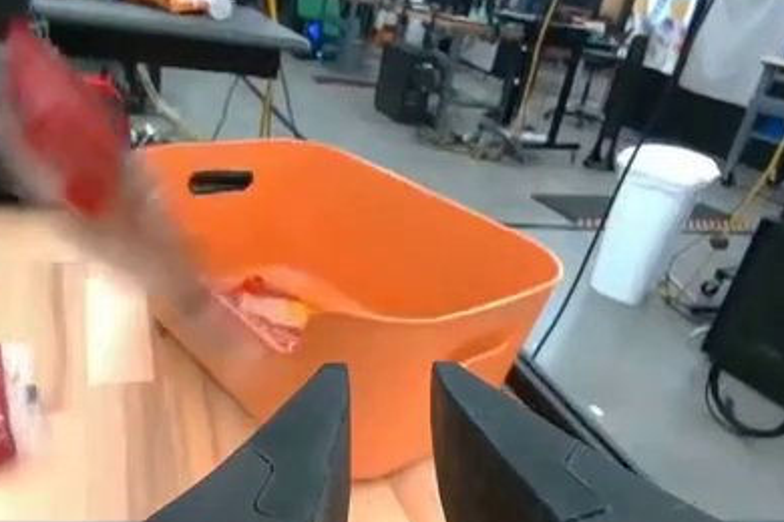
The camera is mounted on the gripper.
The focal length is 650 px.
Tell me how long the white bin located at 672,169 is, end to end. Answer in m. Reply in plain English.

Maybe 0.66 m.

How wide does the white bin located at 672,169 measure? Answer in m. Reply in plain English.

Close to 0.25 m.

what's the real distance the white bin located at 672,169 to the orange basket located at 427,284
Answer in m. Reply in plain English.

~2.35 m

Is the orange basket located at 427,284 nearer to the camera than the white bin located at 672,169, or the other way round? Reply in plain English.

The orange basket is nearer.

